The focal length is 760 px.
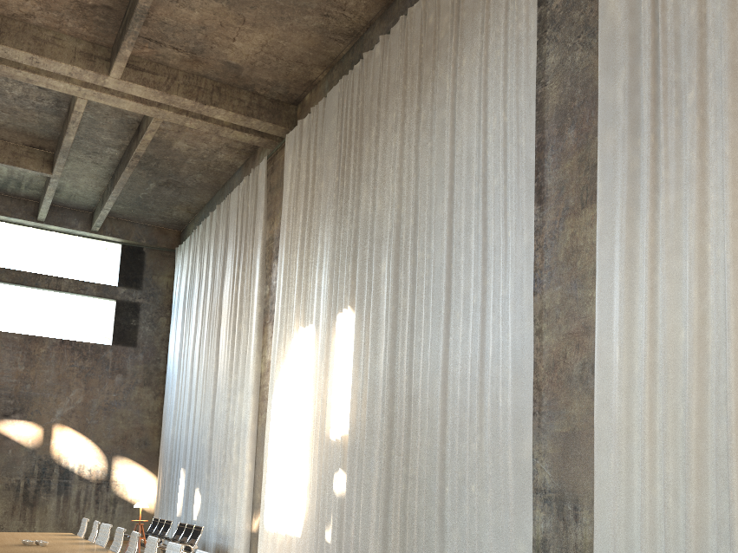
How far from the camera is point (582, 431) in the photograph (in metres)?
7.21

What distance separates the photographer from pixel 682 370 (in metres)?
6.17

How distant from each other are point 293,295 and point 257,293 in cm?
208

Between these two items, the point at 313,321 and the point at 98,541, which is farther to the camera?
the point at 313,321

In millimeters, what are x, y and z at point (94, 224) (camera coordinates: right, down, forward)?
(-7771, -1438, 22214)

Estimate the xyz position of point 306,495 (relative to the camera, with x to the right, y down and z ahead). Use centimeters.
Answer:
(-103, 359, 1222)

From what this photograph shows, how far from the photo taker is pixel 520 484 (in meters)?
7.62

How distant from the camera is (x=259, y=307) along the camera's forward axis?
16.0 meters

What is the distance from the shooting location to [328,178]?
44.9 ft

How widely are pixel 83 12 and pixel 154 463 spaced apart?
13.2 meters

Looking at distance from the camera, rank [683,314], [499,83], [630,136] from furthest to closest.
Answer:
[499,83]
[630,136]
[683,314]

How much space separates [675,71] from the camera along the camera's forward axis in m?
6.91

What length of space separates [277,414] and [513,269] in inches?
268

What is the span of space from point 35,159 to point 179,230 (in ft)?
18.5

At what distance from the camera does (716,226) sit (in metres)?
6.18

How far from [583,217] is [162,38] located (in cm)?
934

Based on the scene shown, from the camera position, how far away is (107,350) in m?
22.4

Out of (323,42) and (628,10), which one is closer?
(628,10)

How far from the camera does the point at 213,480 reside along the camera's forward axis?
55.2 ft

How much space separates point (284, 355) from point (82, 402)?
33.9 ft

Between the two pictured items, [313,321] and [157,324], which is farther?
[157,324]

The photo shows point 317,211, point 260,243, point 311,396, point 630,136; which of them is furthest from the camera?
point 260,243

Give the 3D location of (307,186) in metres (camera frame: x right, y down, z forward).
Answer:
(-1.14, -1.64, 14.53)
